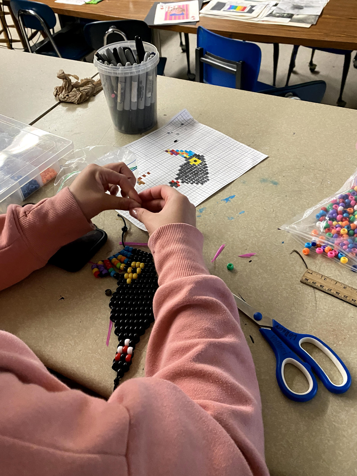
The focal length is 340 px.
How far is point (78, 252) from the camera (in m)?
0.651
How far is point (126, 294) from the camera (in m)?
0.575
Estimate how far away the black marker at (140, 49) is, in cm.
83.0
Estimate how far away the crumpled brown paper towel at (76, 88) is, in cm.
105.3
